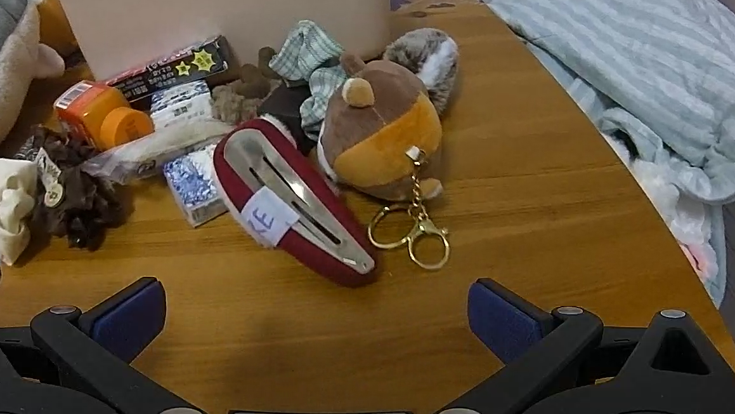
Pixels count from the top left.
[request] Sweeping your gaze down the frame from its upper edge, which would you notice first, the brown-and-orange plush keychain or the red hair clip?
[reply] The brown-and-orange plush keychain.
[request] If the image centre were the origin and the x-axis pointed left, would the striped cloth @ (643, 56)'s x value be negative or positive?
[reply] Negative.
